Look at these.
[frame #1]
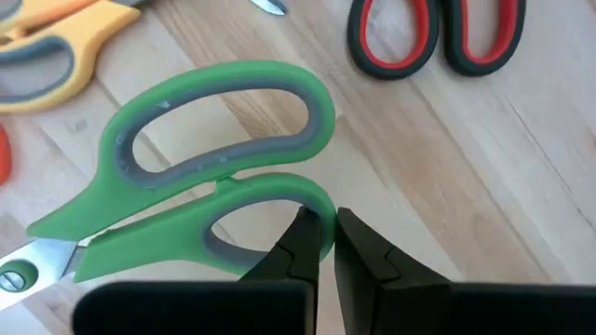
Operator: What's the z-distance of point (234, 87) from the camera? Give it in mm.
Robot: About 85 mm
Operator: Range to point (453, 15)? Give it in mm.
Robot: About 131 mm
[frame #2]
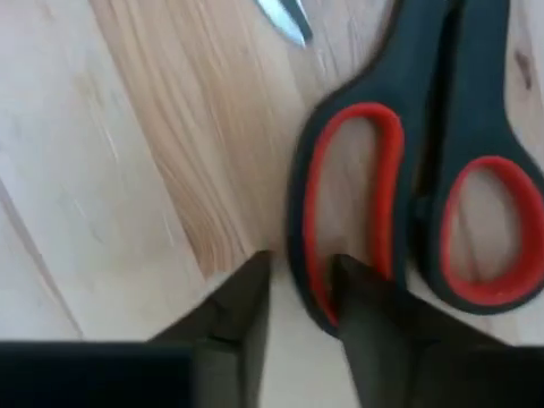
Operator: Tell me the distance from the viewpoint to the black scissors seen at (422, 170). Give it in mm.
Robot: About 103 mm
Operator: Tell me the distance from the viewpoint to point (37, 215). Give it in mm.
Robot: About 109 mm
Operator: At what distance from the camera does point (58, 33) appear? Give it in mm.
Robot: About 97 mm
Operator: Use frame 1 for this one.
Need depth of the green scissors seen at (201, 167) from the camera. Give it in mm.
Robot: About 93 mm
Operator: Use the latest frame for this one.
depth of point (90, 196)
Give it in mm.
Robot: About 108 mm
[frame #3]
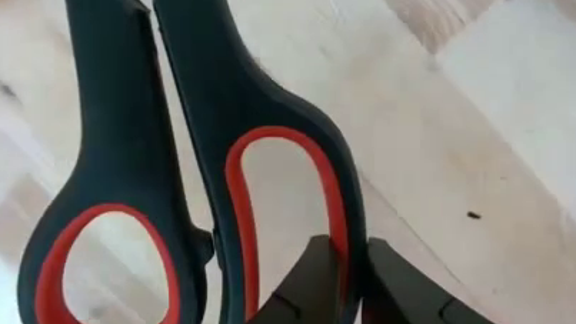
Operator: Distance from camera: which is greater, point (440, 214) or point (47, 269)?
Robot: Point (440, 214)
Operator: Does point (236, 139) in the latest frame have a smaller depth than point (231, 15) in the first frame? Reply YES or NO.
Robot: YES
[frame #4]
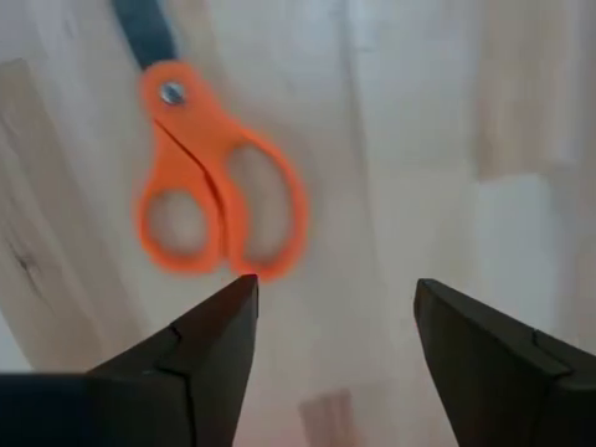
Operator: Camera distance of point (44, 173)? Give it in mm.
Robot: About 125 mm
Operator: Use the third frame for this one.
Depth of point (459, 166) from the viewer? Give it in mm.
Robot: About 162 mm
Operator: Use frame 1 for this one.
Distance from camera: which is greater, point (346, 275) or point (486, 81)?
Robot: Point (486, 81)
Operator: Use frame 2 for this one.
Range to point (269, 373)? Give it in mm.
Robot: About 122 mm
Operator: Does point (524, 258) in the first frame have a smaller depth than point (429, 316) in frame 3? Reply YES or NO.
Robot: NO
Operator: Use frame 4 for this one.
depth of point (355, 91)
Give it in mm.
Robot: About 141 mm
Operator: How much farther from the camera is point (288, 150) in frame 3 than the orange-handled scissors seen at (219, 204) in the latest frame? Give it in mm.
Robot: 37 mm
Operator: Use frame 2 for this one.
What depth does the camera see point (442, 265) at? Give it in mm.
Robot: About 107 mm
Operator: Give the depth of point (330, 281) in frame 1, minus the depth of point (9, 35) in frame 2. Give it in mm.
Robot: 75 mm
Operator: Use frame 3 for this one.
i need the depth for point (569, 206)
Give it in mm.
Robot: About 160 mm
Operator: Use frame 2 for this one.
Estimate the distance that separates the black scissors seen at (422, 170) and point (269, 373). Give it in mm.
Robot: About 81 mm
